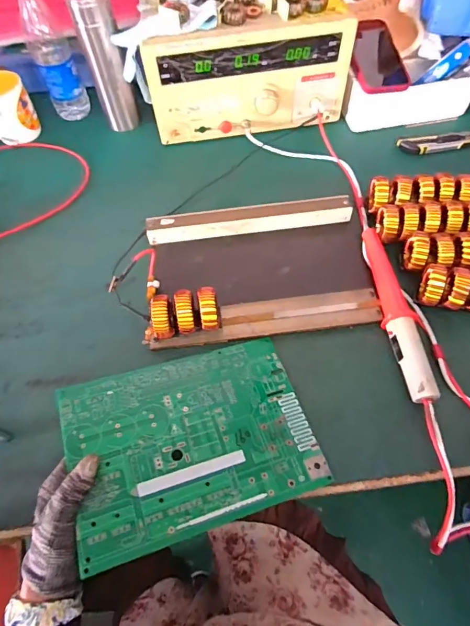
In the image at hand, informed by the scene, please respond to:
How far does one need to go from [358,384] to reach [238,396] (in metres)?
0.14

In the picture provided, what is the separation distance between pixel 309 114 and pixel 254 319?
400 mm

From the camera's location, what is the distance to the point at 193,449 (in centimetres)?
42.0

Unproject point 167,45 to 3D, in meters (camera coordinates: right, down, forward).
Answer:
(-0.098, -0.386, 0.580)

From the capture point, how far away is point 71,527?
0.36 metres

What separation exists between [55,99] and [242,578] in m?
0.81

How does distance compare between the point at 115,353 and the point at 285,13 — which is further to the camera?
the point at 285,13

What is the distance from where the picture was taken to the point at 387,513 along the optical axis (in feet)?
3.37

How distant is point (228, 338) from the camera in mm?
504

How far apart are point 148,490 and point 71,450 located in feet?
0.29

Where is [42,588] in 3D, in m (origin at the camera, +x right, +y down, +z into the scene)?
(-0.164, 0.234, 0.341)

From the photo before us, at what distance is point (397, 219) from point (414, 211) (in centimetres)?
2.5

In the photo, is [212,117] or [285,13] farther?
[212,117]

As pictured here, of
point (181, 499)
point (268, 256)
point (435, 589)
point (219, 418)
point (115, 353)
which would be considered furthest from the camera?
point (435, 589)

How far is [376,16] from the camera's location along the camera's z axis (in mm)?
701

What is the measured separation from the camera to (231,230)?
57.4 centimetres

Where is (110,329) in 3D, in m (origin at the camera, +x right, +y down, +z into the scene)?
(-0.164, 0.022, 0.530)

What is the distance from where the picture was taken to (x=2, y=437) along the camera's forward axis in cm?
45.7

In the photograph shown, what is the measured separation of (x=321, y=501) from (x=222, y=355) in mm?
737

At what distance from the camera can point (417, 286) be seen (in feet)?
1.71

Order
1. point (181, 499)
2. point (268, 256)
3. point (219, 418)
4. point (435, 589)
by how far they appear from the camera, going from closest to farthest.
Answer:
1. point (181, 499)
2. point (219, 418)
3. point (268, 256)
4. point (435, 589)

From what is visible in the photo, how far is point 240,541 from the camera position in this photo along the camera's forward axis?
516 mm

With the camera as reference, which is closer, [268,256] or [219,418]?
[219,418]
